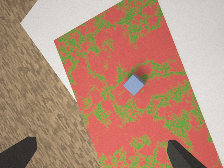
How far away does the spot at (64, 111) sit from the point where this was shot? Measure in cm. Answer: 120.6 cm
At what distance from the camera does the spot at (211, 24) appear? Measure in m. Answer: 0.326 m
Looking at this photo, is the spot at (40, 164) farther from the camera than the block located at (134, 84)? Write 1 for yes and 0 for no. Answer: 1
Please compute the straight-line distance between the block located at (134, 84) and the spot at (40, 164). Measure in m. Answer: 1.421 m
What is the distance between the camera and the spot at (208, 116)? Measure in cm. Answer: 34.6 cm
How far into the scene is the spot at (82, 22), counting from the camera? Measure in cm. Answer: 41.8 cm
